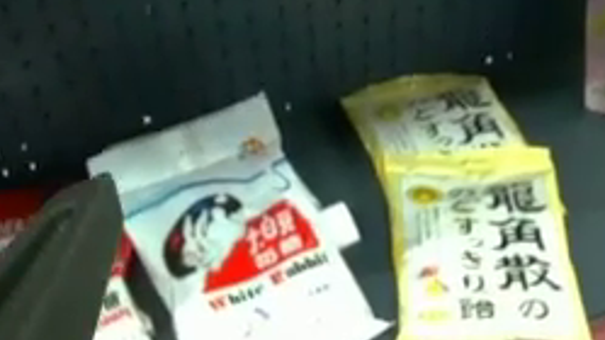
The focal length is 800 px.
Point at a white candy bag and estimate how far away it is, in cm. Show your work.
Location: (232, 229)
Endpoints: (161, 290), (343, 209)
Apparent span = sqrt((343 - 161)**2 + (290 - 209)**2) = 199 px
True span ~ 14.2 cm
Distance from the camera = focal length * true span / apparent span = 800 * 14.2 / 199 = 57.1 cm
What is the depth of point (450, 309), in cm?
53.2
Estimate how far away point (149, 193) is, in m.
0.563
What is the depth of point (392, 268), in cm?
57.4
